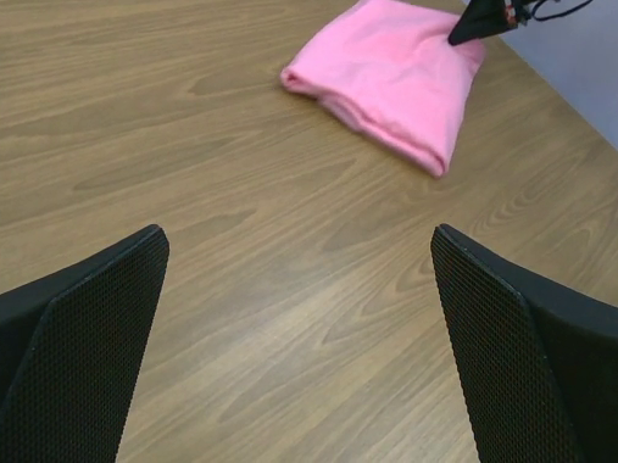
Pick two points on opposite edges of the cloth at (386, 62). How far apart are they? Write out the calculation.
Real size ≈ 20.1 cm
Endpoints: (325, 27), (464, 106)
Size in pixels = √((464 - 325)² + (106 - 27)²) = 160 px
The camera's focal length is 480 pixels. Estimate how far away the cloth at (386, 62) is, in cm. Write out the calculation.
Depth = focal length × real size / size in pixels = 480 × 20.1 / 160 = 60.3 cm
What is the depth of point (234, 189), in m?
0.443
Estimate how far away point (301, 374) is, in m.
0.366
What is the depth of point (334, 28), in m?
0.609
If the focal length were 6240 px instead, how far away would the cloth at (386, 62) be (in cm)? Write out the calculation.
Depth = focal length × real size / size in pixels = 6240 × 20.1 / 160 = 783.9 cm
